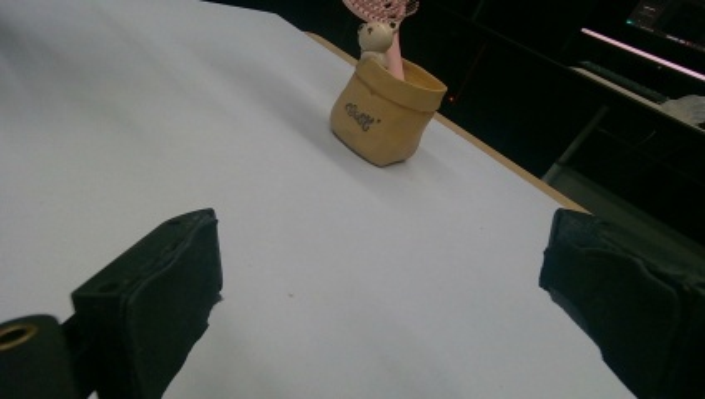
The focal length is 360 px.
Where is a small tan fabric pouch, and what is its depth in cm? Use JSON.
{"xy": [384, 107], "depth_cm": 29.0}
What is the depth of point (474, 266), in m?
0.252
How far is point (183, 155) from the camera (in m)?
0.236
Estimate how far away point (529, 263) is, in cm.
28.0
